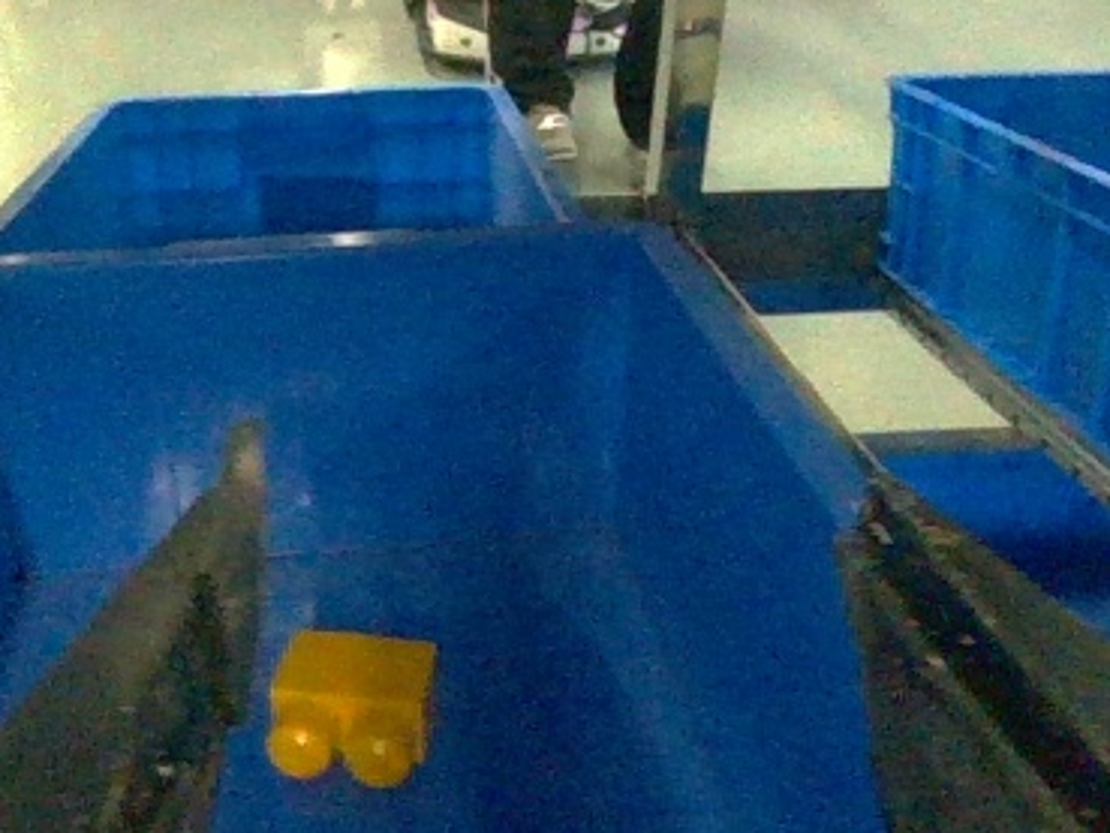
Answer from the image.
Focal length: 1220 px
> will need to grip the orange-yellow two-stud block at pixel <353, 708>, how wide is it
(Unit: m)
Around 0.065 m
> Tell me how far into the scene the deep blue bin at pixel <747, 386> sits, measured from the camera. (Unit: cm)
Around 44.5 cm
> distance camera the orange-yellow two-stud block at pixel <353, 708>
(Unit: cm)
Around 49.0 cm
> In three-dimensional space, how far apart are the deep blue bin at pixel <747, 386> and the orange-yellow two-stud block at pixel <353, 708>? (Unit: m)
Around 0.205 m
